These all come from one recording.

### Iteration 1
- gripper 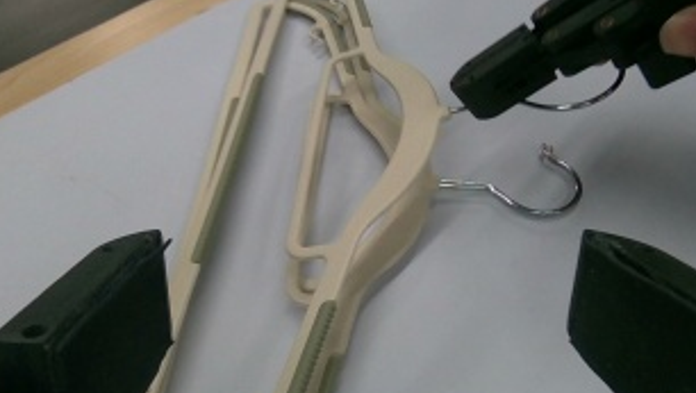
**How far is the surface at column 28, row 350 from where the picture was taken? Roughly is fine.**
6 cm

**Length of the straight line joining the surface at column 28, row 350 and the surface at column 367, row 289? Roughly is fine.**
19 cm

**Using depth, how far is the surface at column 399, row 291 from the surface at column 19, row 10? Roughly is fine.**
197 cm


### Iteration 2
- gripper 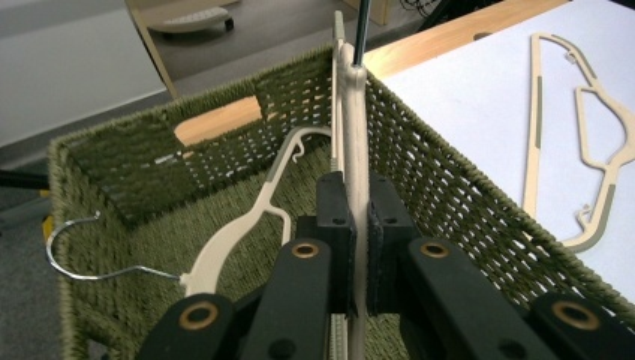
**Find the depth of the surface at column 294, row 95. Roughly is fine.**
33 cm


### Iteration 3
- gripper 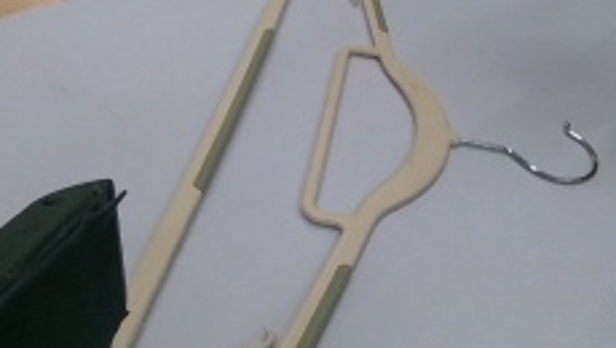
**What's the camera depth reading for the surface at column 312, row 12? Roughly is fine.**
41 cm

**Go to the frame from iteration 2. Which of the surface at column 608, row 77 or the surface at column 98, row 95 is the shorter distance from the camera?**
the surface at column 608, row 77

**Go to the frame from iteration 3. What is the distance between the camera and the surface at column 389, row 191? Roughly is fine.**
28 cm

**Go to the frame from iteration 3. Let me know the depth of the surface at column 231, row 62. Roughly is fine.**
36 cm

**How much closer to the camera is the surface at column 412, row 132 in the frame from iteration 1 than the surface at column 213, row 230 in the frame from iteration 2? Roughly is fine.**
6 cm

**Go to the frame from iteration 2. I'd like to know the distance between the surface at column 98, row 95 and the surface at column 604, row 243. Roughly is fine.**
150 cm

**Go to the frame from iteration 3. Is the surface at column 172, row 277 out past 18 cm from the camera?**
yes

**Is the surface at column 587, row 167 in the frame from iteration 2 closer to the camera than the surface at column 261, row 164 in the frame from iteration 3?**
no

